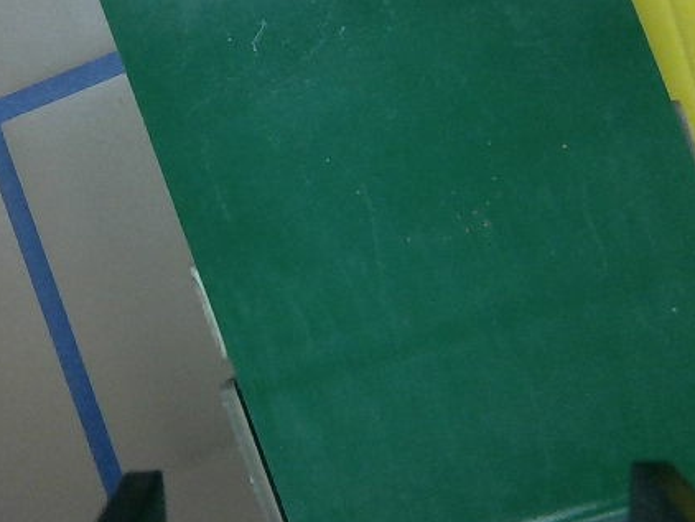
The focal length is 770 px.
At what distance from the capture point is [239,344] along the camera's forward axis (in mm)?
240

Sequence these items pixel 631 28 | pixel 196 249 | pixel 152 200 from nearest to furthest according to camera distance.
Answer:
pixel 631 28 < pixel 196 249 < pixel 152 200

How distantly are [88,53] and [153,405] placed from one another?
15.0 centimetres

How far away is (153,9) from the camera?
0.766 ft

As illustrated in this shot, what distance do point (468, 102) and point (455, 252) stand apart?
0.147ft

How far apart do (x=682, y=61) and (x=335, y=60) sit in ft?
0.390

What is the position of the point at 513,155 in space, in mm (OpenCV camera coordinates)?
(49, -31, 224)

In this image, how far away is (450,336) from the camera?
9.13 inches

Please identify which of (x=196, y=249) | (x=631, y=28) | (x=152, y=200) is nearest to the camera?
(x=631, y=28)

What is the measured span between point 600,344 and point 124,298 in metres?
0.193

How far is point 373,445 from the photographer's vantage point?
23.8 centimetres

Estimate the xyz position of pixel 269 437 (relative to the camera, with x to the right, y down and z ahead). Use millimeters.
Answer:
(-24, 54, 241)

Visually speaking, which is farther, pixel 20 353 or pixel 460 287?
pixel 20 353

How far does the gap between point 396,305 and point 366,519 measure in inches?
2.61

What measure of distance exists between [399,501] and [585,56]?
0.143m

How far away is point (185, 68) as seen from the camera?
23.4cm

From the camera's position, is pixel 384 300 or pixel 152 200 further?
pixel 152 200

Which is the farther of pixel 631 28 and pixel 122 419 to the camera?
pixel 122 419

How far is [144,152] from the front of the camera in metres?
0.314

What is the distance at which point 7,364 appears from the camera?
33.2 centimetres

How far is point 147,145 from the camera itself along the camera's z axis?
0.314 m

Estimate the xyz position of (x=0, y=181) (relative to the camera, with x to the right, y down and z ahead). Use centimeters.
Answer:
(-14.9, -3.4, 32.5)

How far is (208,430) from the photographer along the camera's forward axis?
0.322 m
